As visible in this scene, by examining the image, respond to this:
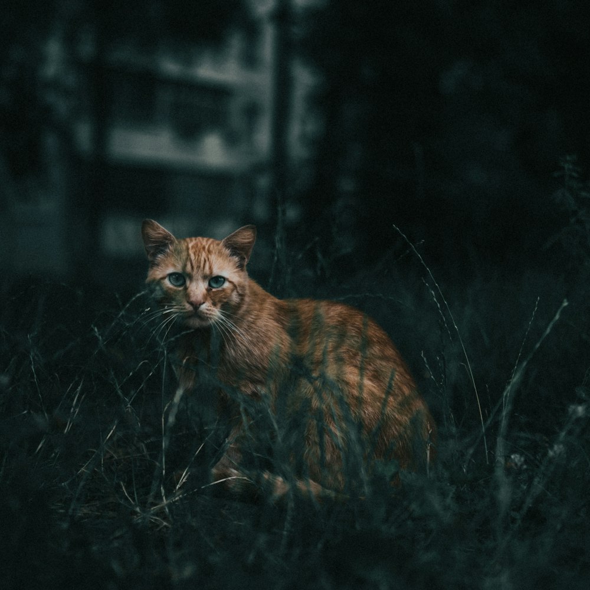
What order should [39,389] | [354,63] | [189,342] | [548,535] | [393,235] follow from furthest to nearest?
[354,63]
[393,235]
[189,342]
[39,389]
[548,535]

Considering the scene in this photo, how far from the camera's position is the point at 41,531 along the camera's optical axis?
1.45 meters

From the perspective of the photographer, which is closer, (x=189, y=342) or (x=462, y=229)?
(x=189, y=342)

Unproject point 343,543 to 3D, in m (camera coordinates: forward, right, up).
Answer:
(1.42, 0.11, -0.56)

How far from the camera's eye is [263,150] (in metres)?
18.5

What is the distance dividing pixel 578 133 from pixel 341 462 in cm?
714

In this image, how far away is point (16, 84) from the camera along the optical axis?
27.5 feet

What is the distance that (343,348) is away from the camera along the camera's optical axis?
2.30m

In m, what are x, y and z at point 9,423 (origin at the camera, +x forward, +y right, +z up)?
(1.84, -0.84, -0.38)

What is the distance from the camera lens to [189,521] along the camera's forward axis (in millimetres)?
1661

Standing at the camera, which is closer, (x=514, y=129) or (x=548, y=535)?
(x=548, y=535)

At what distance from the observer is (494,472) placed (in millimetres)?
1870

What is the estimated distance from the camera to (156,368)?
7.95ft

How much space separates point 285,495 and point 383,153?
6272mm

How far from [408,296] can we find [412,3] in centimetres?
551

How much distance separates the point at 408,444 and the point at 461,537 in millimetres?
445

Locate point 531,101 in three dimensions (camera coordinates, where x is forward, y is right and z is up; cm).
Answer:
(787, 297, 244)

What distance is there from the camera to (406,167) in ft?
24.0

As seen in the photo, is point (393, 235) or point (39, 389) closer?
point (39, 389)

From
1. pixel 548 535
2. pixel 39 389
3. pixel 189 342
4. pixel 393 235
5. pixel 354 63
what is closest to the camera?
pixel 548 535

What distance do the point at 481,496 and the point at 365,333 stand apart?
60cm

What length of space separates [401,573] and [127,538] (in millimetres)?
757

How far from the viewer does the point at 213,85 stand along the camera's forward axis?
22906 millimetres
